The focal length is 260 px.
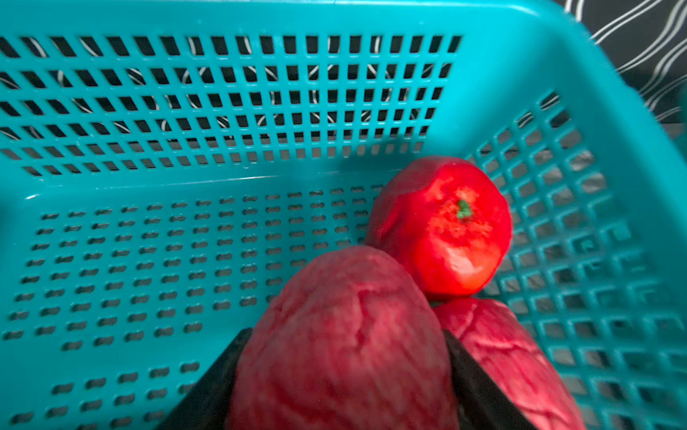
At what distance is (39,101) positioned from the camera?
0.405 ft

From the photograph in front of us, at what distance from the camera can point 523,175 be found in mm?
137

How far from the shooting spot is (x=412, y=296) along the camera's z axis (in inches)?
3.14

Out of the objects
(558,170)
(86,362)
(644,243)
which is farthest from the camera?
(86,362)

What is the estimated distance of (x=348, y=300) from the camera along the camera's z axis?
0.234ft

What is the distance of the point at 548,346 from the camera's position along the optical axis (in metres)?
0.129

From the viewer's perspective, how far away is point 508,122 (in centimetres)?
14.3

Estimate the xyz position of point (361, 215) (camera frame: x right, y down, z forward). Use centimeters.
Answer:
(1.2, 0.0, 18.5)

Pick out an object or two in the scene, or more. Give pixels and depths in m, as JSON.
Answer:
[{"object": "glossy red apple", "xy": [442, 226], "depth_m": 0.116}, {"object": "mottled apple", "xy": [341, 301], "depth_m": 0.071}]

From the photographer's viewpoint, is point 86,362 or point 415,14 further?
point 86,362

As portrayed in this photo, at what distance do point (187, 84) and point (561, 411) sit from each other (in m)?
0.201

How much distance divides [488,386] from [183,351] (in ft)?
0.500

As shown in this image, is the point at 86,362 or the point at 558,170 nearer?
the point at 558,170

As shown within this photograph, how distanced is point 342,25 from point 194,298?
0.517ft

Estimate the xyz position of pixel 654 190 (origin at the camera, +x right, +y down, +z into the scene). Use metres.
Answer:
(0.112, -0.008, 0.092)

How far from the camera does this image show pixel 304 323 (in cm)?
6.9

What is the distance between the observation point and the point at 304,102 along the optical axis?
14.4 centimetres

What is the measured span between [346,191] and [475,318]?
0.108 metres
